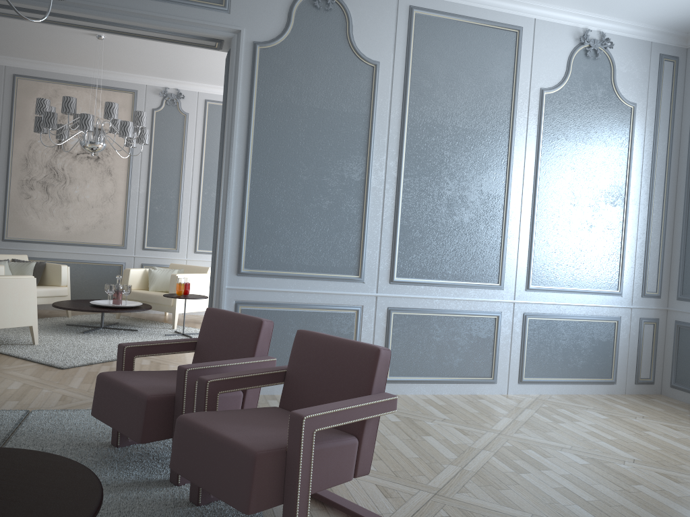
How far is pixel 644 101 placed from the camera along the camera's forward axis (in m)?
4.48

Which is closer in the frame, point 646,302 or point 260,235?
point 260,235

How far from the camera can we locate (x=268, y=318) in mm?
3741

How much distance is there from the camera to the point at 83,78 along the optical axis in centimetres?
676

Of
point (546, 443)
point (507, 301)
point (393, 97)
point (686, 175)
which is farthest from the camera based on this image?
point (686, 175)

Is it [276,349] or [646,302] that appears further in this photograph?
[646,302]

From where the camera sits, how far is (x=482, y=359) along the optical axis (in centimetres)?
416

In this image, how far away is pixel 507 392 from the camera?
4.23 m

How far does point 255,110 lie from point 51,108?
2.88 meters

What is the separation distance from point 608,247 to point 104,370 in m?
3.71

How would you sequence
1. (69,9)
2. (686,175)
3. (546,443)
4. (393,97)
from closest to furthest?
(546,443)
(69,9)
(393,97)
(686,175)

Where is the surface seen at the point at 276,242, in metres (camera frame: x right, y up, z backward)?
(-0.43, 0.03, -3.74)

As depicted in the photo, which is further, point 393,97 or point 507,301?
point 507,301

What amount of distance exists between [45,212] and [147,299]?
1723mm

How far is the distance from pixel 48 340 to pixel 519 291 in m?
3.74

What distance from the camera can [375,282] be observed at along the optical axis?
3933 mm

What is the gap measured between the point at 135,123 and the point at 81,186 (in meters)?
1.76

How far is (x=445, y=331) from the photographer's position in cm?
408

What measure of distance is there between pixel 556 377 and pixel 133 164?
16.8 feet

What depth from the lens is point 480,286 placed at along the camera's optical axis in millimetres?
4126

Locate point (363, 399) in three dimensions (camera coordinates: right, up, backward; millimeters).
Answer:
(62, -507, -2000)

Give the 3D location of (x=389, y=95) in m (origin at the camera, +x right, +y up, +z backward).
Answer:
(0.29, 1.00, -3.92)

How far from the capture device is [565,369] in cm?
435
